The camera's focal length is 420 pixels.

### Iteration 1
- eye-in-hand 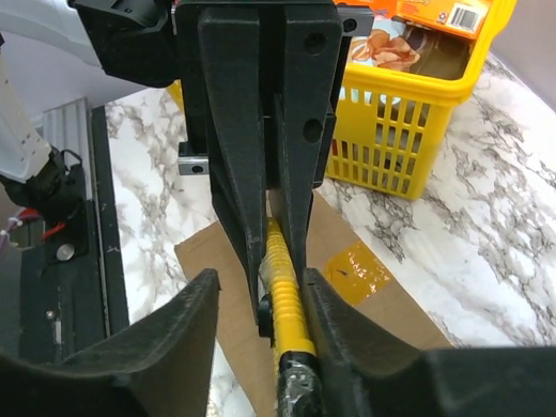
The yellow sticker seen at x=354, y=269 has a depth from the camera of 36.9 cm.
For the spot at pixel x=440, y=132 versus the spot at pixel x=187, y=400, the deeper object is the spot at pixel x=440, y=132.
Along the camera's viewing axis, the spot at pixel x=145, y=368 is 6.8 cm out.

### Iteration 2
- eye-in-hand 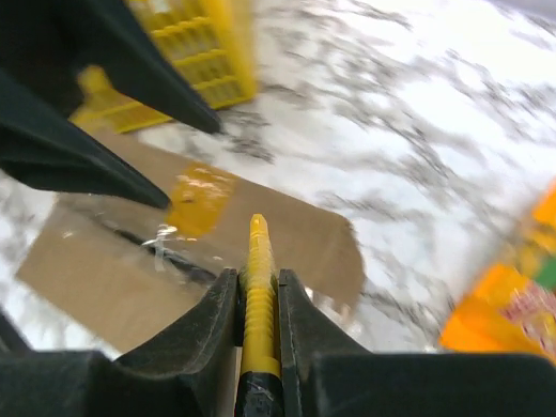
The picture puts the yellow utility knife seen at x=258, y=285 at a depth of 12.4 cm.

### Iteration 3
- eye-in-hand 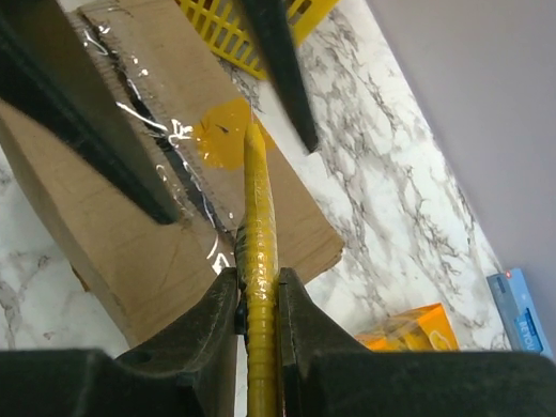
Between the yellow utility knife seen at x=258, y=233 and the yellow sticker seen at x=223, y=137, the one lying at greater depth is the yellow sticker.

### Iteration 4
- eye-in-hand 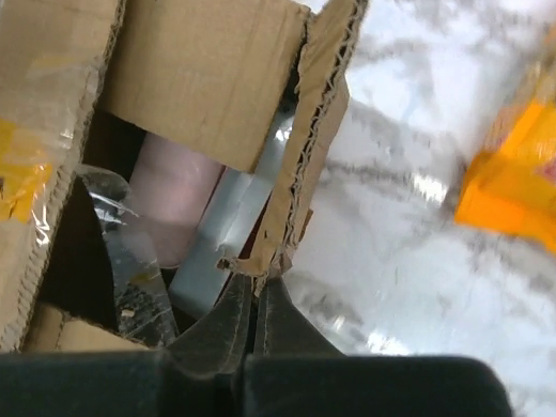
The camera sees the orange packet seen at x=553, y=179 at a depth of 24.8 cm.
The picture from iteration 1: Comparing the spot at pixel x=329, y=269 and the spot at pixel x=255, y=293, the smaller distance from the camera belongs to the spot at pixel x=255, y=293.
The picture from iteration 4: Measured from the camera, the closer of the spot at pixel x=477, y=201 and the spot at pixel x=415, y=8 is the spot at pixel x=477, y=201.
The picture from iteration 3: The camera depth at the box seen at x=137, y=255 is 25.6 cm.
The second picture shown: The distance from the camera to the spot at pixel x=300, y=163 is 52.2 cm.
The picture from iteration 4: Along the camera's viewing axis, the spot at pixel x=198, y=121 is 19.7 cm out.
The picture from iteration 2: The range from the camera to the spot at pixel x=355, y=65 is 55.2 cm.
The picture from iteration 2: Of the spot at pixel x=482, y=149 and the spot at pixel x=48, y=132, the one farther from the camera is the spot at pixel x=482, y=149.
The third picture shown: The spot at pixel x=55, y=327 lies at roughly 38.0 cm from the camera.
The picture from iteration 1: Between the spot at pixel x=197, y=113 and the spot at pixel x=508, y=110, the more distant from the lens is the spot at pixel x=508, y=110.
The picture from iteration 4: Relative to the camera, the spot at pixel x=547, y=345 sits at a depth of 31.3 cm.
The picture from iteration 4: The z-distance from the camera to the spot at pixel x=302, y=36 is 17.9 cm.
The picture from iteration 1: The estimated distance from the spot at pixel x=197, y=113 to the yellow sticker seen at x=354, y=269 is 22.5 cm.
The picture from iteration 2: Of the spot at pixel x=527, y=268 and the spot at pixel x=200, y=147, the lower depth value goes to the spot at pixel x=527, y=268.
